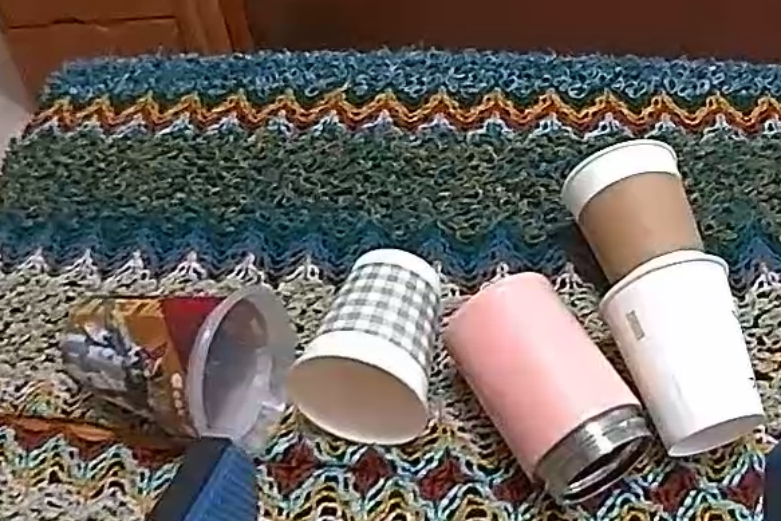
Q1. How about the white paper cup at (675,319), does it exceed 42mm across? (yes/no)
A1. Yes.

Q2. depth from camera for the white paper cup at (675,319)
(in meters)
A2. 0.390m.

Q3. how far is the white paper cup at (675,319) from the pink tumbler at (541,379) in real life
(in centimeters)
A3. 7.1cm.

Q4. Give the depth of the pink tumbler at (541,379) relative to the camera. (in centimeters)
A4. 37.6cm.

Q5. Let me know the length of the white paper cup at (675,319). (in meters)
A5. 0.095m.

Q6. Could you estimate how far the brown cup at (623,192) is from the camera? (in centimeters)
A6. 44.2cm.

